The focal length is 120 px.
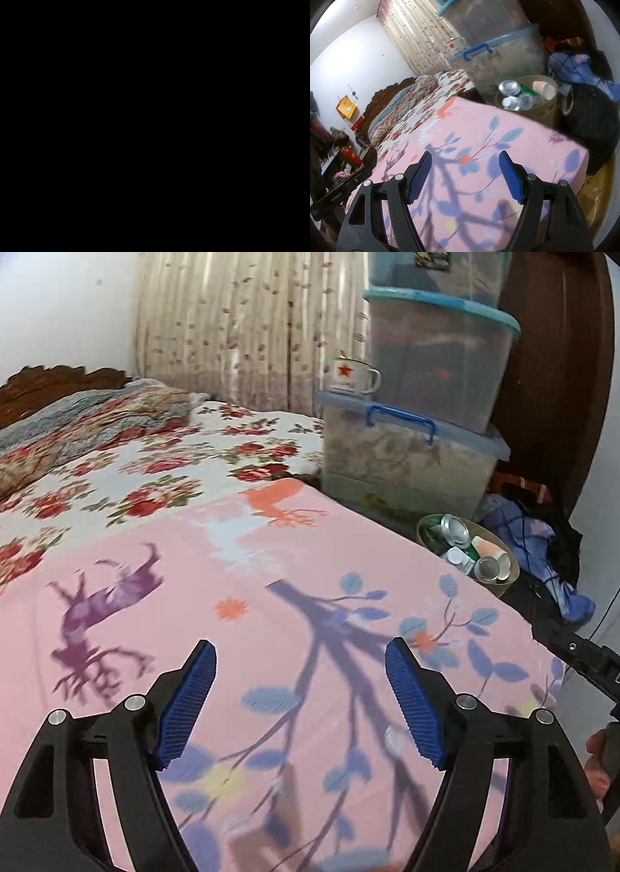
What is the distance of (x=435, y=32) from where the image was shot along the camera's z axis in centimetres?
119.6

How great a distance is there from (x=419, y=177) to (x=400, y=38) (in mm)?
2615

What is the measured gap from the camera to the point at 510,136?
22.5cm

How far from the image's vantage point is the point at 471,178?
0.659 ft

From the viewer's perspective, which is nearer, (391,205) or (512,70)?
(391,205)

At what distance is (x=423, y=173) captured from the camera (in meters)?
0.09

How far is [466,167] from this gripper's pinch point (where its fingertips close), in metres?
0.11

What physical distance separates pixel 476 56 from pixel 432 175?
0.53 meters

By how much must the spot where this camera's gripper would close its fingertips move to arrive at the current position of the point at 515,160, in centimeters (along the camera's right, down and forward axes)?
(8.3, 2.4, 5.2)

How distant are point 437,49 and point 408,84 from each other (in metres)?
1.17

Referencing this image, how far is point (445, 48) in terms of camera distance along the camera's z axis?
4.450 feet

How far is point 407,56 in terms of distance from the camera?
1977 millimetres

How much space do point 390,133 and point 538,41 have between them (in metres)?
1.58

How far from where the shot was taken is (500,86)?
1.134 feet

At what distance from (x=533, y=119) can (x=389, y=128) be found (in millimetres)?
1548

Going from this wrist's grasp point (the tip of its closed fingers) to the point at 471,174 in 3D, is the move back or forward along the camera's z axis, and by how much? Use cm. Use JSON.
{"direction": "forward", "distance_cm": 7.9}

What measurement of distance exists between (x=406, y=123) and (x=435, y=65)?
1.14m

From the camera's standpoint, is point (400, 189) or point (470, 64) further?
point (470, 64)

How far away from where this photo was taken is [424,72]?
6.823 feet

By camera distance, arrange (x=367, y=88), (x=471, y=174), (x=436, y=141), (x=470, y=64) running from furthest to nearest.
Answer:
1. (x=367, y=88)
2. (x=470, y=64)
3. (x=436, y=141)
4. (x=471, y=174)

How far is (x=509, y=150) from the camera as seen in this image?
204 millimetres

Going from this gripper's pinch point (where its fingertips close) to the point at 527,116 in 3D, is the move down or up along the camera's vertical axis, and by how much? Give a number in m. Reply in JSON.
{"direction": "up", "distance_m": 0.056}

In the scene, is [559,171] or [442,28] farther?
[442,28]

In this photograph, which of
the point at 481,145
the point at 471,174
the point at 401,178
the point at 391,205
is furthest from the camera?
the point at 481,145

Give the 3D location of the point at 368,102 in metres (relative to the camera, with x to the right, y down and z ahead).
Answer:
(-1.921, -0.431, 1.781)

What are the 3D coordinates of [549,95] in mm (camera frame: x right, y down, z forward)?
(253, -86, 286)

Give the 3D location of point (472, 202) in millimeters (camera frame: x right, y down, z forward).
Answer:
(12, 125, 162)
